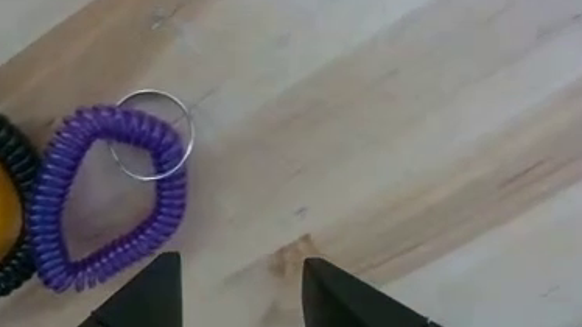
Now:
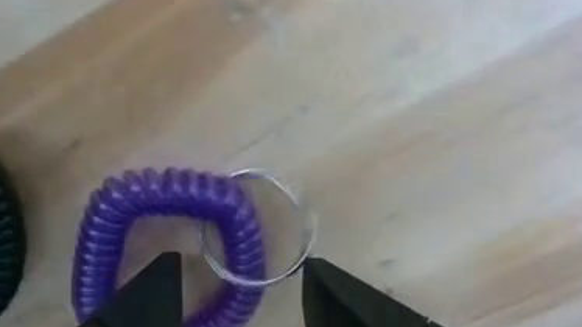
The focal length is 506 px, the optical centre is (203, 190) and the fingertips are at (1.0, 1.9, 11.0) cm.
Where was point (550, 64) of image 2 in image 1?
[397, 48]
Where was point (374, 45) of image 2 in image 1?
[258, 41]
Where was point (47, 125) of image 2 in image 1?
[36, 108]
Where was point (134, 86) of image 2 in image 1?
[88, 79]
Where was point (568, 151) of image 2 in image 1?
[430, 116]
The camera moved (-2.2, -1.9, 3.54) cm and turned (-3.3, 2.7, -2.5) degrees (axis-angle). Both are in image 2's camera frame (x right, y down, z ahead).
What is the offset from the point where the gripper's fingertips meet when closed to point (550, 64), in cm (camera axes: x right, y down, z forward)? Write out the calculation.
Match in image 1: (397, 48)
Lens distortion: small
Without the rotation = (397, 48) rotated by (3.3, -2.7, 2.5) degrees = (380, 27)
Disparity in x = 380 − 550 = -170 px
Pixels from centre = 380 − 203 = 177 px
Depth = (focal length × move right − pixels from centre × move ahead) ÷ disparity = (506 × (-2.2) − 177 × 3.54) ÷ (-170) = (-1113.2 − 626.58) ÷ (-170) = -1739.78 ÷ (-170) = 10.2 cm
Right of the camera = (x − centre x) × depth ÷ focal length = (550 − 203) × 10.2 ÷ 506 = 7.0 cm
Down from the camera = (y − centre y) × depth ÷ focal length = (64 − 190) × 10.2 ÷ 506 = -2.5 cm
Offset = (right, down, depth) − fingertips = (7.0, -2.5, 10.2) − (1.0, 1.9, 11.0) = (6.0, -4.4, -0.8) cm
Is that point where the fingertips would close? no
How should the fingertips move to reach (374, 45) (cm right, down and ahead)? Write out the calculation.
Match in image 1: (258, 41)
Lens distortion: small
Without the rotation = (258, 41) rotated by (3.3, -2.7, 2.5) degrees = (242, 12)
Disparity in x = 242 − 374 = -132 px
Pixels from centre = 242 − 203 = 39 px
Depth = (focal length × move right − pixels from centre × move ahead) ÷ disparity = (506 × (-2.2) − 39 × 3.54) ÷ (-132) = (-1113.2 − 138.06) ÷ (-132) = -1251.26 ÷ (-132) = 9.5 cm
Right of the camera = (x − centre x) × depth ÷ focal length = (374 − 203) × 9.5 ÷ 506 = 3.2 cm
Down from the camera = (y − centre y) × depth ÷ focal length = (45 − 190) × 9.5 ÷ 506 = -2.7 cm
Offset = (right, down, depth) − fingertips = (3.2, -2.7, 9.5) − (1.0, 1.9, 11.0) = (2.2, -4.6, -1.5) cm
Is that point where the fingertips would close? no
